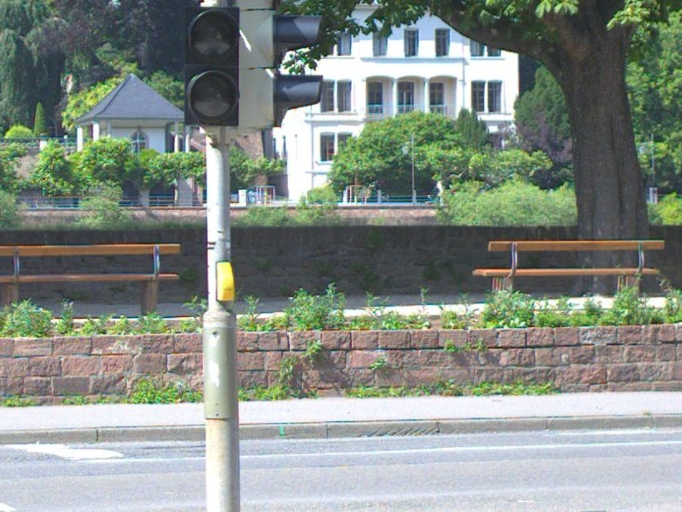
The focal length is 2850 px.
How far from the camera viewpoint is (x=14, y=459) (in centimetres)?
2132

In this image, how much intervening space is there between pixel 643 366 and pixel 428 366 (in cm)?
224

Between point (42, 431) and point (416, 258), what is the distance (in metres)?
14.9

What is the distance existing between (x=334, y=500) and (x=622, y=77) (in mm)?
18871

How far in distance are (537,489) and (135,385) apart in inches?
368

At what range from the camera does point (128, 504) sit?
1757cm

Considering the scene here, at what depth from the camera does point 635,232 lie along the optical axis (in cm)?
3571

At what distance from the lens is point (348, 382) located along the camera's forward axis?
90.3ft

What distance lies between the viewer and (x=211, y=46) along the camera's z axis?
43.5ft

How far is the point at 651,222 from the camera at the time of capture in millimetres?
35736

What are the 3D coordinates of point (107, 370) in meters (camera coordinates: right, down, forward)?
(-2.21, 1.07, 26.85)

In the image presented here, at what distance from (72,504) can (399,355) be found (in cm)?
1025

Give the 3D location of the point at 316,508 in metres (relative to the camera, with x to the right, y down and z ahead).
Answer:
(-0.14, 1.48, 16.82)

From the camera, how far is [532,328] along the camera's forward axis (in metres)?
28.5

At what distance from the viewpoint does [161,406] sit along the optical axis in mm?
26600

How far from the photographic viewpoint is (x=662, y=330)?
93.5 feet

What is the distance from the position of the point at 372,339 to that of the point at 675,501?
10.2 m

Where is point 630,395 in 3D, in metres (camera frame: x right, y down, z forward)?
(2.86, 1.37, 28.23)
